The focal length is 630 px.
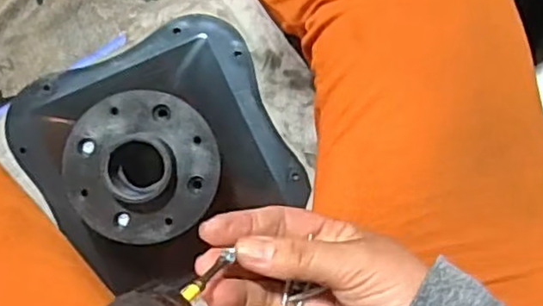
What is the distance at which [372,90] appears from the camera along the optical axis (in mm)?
380

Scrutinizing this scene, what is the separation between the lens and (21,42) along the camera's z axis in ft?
2.44

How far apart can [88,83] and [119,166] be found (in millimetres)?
96

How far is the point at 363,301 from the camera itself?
30.1 cm

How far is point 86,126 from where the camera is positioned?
416mm

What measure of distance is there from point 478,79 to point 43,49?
54.7cm

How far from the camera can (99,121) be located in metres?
0.41

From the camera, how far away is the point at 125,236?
1.362 ft

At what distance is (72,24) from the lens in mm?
744

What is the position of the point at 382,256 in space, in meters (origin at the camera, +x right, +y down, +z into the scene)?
(0.056, 0.051, 0.309)

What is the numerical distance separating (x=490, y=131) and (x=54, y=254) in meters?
0.29

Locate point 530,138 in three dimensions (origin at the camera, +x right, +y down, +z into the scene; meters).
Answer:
(0.155, -0.009, 0.359)

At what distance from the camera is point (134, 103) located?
1.370ft

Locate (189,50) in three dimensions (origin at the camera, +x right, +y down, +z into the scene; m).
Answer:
(-0.058, -0.077, 0.477)

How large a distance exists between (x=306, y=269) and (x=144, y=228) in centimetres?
14.9

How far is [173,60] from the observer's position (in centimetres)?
47.2
